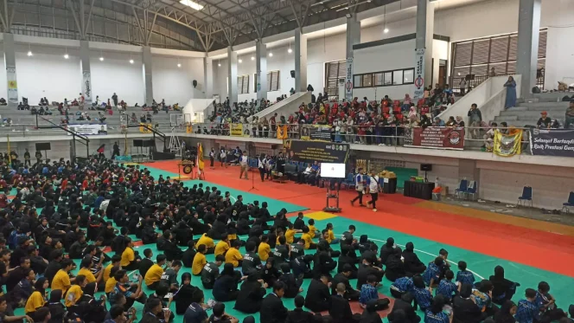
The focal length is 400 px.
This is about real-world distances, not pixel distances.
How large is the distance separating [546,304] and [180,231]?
398 inches

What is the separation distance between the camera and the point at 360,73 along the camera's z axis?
31.8 metres

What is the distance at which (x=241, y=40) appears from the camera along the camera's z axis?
4825 cm

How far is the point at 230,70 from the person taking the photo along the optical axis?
47.2 m

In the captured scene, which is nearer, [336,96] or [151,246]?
[151,246]

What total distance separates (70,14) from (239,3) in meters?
19.9

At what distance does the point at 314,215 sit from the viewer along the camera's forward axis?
18000 mm

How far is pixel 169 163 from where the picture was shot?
37719 mm

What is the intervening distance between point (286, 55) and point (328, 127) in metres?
22.5

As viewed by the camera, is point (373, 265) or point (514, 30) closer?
point (373, 265)

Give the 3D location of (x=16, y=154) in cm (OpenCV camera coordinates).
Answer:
(-2247, -58, 3356)

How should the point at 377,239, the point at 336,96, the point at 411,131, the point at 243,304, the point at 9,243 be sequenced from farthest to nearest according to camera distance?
the point at 336,96 > the point at 411,131 > the point at 377,239 > the point at 9,243 > the point at 243,304

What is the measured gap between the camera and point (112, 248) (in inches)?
477

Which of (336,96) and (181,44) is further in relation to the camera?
(181,44)

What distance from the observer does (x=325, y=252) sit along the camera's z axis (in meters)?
10.2

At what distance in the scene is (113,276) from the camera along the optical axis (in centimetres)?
885

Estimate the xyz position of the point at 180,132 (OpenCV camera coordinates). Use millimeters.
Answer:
(-11271, -3103, 42594)

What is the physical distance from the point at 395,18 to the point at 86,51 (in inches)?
1235

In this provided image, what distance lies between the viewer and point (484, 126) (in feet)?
61.3

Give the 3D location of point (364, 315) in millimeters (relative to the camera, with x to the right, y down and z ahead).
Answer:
(1356, 2697, 7070)

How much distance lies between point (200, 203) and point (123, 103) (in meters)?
33.9

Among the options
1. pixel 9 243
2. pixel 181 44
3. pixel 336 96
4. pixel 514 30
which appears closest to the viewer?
pixel 9 243

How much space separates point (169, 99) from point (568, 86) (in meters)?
42.8
